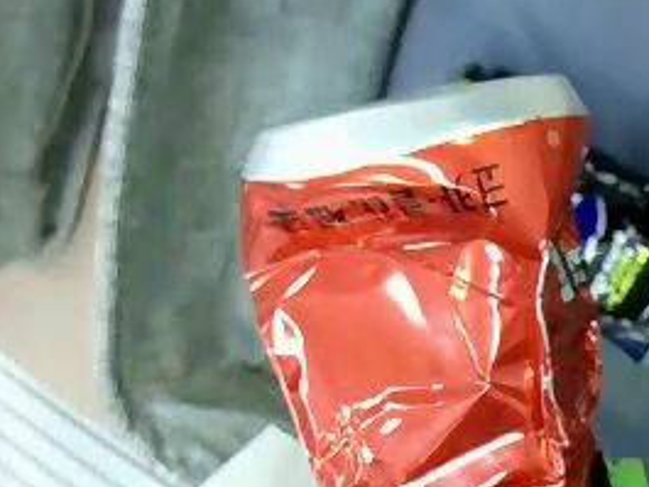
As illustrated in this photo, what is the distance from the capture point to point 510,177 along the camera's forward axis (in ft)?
0.377

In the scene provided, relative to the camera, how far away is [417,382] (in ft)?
0.381

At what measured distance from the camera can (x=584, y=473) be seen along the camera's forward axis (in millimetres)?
120

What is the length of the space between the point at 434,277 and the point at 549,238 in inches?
0.64

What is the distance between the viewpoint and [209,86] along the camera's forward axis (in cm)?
26.0

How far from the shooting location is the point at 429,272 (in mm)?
116

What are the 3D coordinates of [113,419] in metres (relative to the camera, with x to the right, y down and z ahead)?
(-0.070, 0.056, 0.283)

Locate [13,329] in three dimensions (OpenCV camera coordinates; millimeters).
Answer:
(-145, 37, 399)

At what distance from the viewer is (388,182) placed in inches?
4.64

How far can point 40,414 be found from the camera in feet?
1.880

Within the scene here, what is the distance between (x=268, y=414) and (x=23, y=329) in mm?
150

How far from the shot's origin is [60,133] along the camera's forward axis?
32.7cm

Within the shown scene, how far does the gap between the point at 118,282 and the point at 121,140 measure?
4.9 cm

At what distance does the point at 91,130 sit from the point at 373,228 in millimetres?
243

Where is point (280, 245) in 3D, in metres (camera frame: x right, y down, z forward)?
(-0.006, 0.000, 0.123)

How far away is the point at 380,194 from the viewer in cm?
11.8

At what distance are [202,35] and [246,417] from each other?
0.425 feet

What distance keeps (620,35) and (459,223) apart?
6.59 inches
